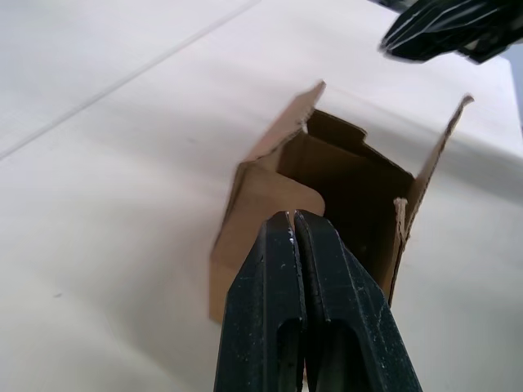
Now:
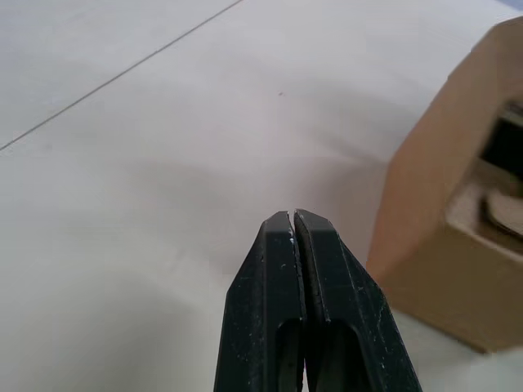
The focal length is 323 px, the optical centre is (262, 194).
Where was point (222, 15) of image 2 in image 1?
[145, 69]
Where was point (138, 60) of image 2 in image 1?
[53, 121]
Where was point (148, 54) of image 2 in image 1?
[64, 114]
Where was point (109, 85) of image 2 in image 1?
[20, 147]
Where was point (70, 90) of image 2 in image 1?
out of view
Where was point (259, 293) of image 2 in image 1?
on the gripper
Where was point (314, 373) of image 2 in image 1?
on the gripper
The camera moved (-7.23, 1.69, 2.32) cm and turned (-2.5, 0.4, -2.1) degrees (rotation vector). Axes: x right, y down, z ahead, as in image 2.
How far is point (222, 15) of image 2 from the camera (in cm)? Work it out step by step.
In image 1: (145, 69)
Lens distortion: small
With the camera's turn undone = (145, 69) rotated by (2.5, -0.4, 2.1) degrees = (145, 48)
Shift in x = 145 - 222 = -77 px
Pixels from centre = 145 - 262 = -117 px
Depth = (focal length * move right - pixels from centre * move ahead) / shift = (323 * (-7.23) - (-117) * 2.32) / (-77) = (-2335.29 - (-271.44)) / (-77) = -2063.85 / (-77) = 26.8 cm
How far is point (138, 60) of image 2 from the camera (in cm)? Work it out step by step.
In image 1: (53, 121)
Lens distortion: small
With the camera's turn undone = (53, 121) rotated by (2.5, -0.4, 2.1) degrees = (50, 98)
Shift in x = 50 - 138 = -88 px
Pixels from centre = 50 - 262 = -212 px
Depth = (focal length * move right - pixels from centre * move ahead) / shift = (323 * (-7.23) - (-212) * 2.32) / (-88) = (-2335.29 - (-491.84)) / (-88) = -1843.45 / (-88) = 20.9 cm
